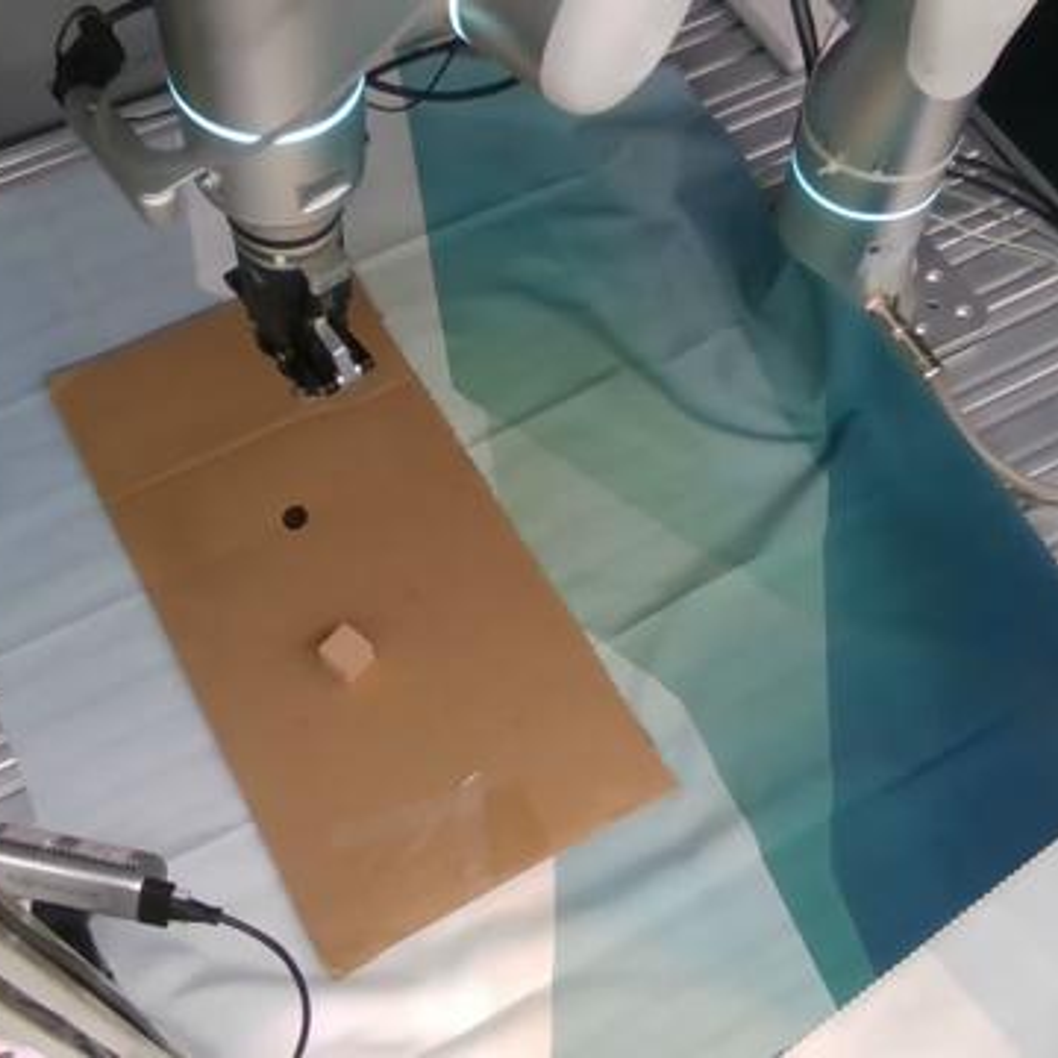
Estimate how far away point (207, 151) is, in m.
0.70
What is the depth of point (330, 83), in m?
0.67
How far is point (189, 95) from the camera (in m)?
0.67
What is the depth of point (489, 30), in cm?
65.4
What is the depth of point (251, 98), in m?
0.65
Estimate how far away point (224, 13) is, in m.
0.60
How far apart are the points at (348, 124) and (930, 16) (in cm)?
42.5
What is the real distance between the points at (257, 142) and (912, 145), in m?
0.54
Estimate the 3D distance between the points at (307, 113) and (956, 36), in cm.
48.3
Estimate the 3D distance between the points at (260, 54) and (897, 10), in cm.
48.8
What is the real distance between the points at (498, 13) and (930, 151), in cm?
50.4
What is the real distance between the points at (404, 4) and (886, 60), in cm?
44.6
